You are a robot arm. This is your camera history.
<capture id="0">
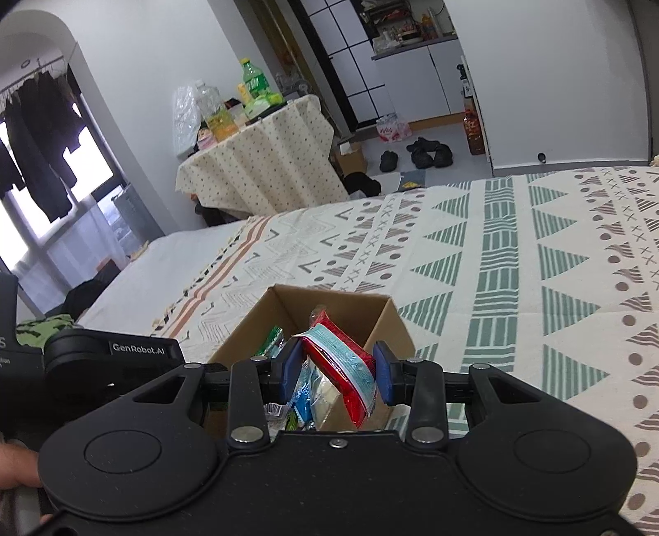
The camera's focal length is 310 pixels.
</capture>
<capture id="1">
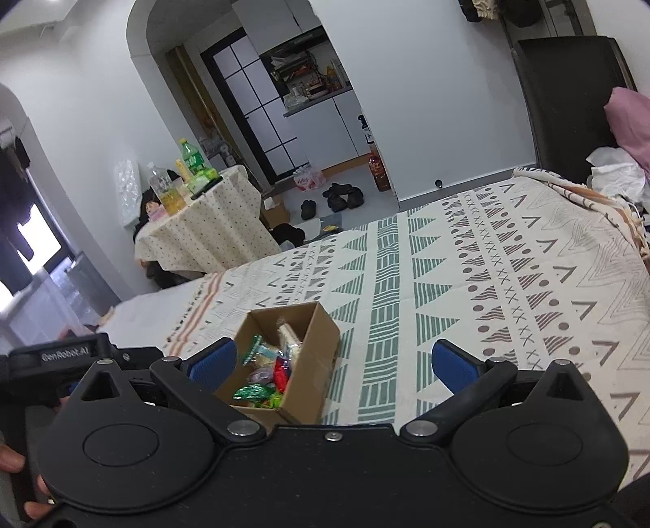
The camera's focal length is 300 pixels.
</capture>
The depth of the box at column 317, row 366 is 0.411m.
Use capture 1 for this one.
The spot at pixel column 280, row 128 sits 3.099m from the camera.
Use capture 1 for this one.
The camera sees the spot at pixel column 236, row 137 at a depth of 3.169m.
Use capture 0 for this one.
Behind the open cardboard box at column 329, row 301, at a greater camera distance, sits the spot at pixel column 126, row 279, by 0.738m.
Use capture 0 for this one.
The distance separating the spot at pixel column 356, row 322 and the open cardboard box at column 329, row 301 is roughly 0.032m.
